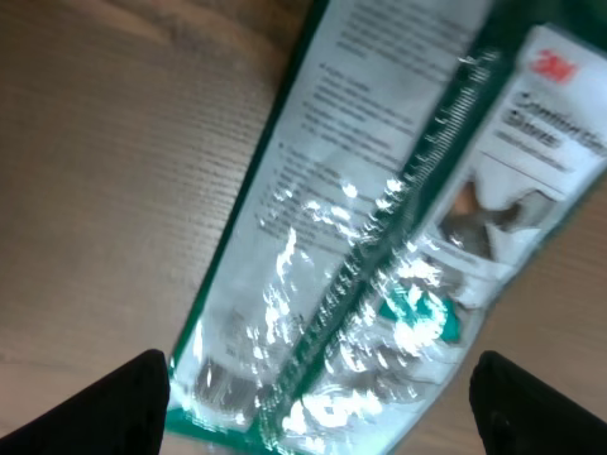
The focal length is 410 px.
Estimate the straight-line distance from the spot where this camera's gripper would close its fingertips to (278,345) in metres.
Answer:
0.12

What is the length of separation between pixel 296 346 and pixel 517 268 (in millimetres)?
111

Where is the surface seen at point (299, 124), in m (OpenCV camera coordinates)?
(-0.002, -0.040, 0.162)

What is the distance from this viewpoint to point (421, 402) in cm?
21.9

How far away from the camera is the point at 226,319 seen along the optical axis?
8.37 inches

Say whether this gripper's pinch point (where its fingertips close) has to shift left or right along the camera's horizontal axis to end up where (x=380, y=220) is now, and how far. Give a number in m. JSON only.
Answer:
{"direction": "right", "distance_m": 0.030}

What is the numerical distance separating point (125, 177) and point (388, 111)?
119 millimetres

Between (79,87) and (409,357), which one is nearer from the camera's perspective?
(79,87)

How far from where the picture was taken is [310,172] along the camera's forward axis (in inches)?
6.62

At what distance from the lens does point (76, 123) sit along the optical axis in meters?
0.18

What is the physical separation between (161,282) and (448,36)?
0.557ft

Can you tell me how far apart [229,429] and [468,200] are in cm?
18.3

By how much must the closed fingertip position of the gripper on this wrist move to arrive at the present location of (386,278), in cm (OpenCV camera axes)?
(3.5, -1.1, 8.8)

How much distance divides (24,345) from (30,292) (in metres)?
0.04

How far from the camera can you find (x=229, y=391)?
0.732 feet

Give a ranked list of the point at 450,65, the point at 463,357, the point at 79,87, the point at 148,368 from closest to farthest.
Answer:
the point at 148,368
the point at 450,65
the point at 79,87
the point at 463,357

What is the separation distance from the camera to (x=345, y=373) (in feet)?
0.69

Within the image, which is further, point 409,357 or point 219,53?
point 409,357

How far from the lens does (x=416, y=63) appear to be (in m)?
0.15

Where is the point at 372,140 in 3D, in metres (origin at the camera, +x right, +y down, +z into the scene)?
(0.027, -0.034, 0.159)

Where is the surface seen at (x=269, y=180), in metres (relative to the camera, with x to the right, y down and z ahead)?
(-0.014, -0.020, 0.174)

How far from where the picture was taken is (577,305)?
0.671 feet

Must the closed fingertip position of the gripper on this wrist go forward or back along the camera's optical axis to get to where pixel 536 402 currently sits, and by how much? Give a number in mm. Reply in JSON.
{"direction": "back", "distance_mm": 27}

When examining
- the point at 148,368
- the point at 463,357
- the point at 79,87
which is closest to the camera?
the point at 148,368

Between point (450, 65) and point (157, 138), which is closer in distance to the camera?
point (450, 65)

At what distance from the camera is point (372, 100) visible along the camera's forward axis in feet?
0.50

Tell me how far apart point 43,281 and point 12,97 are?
0.299ft
